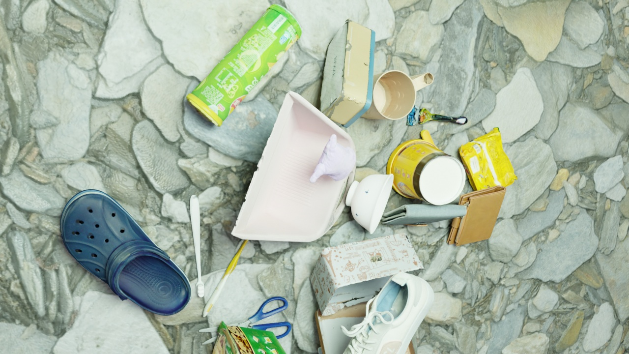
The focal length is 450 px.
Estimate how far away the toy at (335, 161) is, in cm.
73.8
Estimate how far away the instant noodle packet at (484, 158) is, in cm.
94.9
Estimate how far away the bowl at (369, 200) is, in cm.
84.2
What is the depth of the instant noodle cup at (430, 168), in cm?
85.2
